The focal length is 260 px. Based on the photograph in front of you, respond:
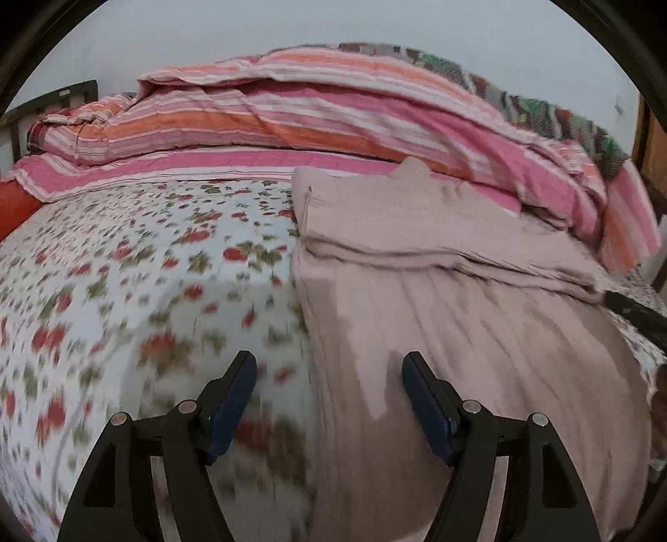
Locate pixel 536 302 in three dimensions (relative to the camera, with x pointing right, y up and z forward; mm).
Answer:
(175, -11, 165)

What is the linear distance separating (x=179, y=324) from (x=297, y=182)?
0.568ft

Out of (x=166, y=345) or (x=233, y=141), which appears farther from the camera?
(x=233, y=141)

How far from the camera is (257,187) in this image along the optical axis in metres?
0.292

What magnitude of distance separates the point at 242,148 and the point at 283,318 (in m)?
0.364

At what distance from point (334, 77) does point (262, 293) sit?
0.352m

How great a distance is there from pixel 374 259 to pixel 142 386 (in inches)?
6.43

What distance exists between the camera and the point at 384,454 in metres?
0.086

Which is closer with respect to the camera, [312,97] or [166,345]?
[166,345]

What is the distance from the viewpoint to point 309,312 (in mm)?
142

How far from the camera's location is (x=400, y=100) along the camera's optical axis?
12.13 inches

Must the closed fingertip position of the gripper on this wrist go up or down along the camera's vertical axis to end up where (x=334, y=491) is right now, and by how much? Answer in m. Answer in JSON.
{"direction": "down", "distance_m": 0.042}

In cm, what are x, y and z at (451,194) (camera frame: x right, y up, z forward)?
(17.3, 13.5, 31.8)

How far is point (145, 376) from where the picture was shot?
0.098m

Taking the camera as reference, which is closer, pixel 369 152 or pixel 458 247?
pixel 458 247

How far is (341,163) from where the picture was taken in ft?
1.163

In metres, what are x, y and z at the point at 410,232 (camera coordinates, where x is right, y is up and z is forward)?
(0.064, 0.046, 0.194)

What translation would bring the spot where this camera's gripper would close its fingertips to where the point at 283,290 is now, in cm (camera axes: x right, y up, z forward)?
(-2.9, 3.5, 2.9)

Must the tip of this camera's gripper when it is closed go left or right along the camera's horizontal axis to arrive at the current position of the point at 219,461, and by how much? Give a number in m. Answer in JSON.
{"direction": "left", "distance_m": 0.044}

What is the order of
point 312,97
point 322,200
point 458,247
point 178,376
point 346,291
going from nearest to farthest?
1. point 178,376
2. point 346,291
3. point 458,247
4. point 322,200
5. point 312,97

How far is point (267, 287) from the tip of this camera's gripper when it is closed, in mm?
60

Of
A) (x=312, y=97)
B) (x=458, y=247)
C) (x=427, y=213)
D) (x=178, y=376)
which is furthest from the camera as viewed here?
(x=312, y=97)

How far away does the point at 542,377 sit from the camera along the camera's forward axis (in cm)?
10.9

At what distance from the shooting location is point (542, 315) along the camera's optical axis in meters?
0.151

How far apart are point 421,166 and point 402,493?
0.360m

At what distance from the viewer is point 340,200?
8.58 inches

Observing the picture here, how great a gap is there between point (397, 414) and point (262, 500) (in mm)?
68
